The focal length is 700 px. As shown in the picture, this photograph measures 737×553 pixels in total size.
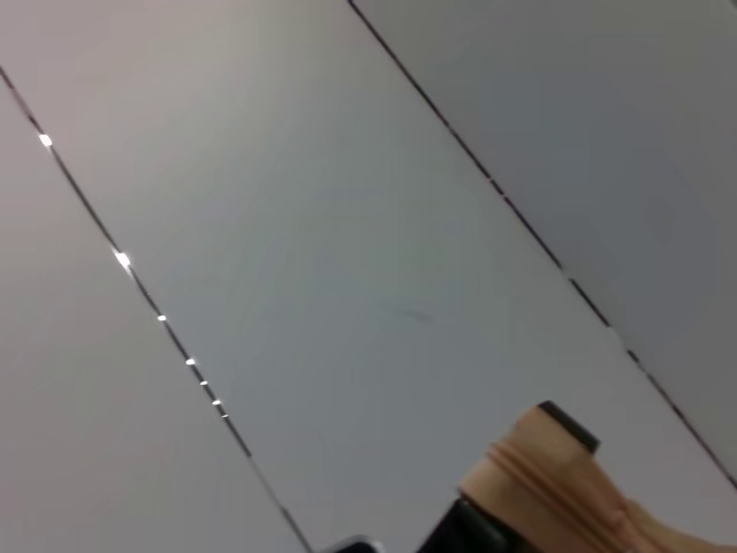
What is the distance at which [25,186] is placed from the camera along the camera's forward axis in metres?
0.80

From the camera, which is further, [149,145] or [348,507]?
[149,145]

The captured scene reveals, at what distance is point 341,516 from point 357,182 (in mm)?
369

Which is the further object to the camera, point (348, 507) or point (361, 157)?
point (361, 157)

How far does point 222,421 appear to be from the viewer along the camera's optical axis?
73.8cm

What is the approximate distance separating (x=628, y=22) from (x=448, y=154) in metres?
0.23

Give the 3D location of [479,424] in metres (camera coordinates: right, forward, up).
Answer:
(0.111, 0.750, -0.157)

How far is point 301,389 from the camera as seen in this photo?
0.75 metres

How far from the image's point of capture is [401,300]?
0.78 meters

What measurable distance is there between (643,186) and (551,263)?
127 mm

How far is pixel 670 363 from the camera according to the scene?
0.75 metres

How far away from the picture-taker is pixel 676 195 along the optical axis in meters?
0.74

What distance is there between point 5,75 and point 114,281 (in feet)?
0.97

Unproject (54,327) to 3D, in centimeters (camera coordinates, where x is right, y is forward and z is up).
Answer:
(-34.5, 75.6, -5.3)

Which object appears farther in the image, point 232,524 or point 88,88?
point 88,88

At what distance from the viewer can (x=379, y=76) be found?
33.42 inches

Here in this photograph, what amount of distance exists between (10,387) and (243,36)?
48.1 cm

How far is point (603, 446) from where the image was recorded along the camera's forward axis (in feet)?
2.46

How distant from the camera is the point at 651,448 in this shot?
2.469ft

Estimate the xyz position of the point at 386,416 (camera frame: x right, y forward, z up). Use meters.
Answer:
(0.011, 0.748, -0.148)

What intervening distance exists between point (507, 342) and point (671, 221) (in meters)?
0.21
